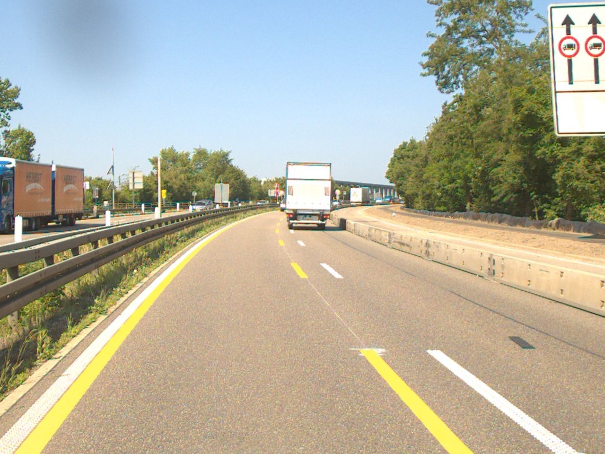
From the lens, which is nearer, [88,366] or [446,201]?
[88,366]

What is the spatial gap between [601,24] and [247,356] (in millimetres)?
24460

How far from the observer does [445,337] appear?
10260 mm

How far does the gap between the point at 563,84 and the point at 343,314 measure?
19828mm

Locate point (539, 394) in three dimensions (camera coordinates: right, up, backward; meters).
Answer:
(1.92, -1.29, -7.17)

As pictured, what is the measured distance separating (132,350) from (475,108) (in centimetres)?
5893

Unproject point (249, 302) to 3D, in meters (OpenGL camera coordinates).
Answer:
(-0.83, -1.12, -13.39)

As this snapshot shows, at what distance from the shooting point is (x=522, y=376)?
7859 millimetres

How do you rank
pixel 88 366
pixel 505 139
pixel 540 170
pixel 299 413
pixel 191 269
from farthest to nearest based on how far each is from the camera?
pixel 505 139 > pixel 540 170 > pixel 191 269 > pixel 88 366 > pixel 299 413

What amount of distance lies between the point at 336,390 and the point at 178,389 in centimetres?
131

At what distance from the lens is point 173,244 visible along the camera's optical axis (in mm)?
28091

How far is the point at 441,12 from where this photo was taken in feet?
178

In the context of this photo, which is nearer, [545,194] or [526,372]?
[526,372]

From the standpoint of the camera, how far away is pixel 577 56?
1150 inches

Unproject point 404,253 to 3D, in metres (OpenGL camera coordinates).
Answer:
(3.11, -0.77, -26.59)

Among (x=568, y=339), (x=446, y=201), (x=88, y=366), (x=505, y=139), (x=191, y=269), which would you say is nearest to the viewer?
(x=88, y=366)

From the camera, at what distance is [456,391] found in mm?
7223

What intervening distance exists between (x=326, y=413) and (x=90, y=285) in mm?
8573

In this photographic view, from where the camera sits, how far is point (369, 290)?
15.4 metres

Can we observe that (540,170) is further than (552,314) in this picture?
Yes

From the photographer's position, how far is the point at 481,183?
55912 millimetres

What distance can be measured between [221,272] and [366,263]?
4598 mm

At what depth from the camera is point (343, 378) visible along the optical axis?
7657 millimetres
